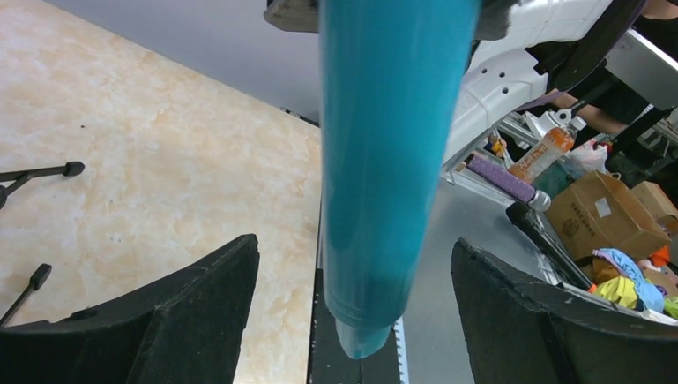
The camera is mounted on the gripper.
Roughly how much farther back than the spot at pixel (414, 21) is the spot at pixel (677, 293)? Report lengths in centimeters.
236.4 centimetres
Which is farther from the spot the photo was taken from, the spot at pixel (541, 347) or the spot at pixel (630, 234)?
the spot at pixel (630, 234)
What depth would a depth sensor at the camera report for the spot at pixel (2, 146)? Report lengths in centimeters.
40.7 centimetres
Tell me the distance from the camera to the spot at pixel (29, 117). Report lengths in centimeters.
44.4 centimetres
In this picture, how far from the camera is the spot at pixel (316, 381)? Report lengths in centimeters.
40.1 centimetres
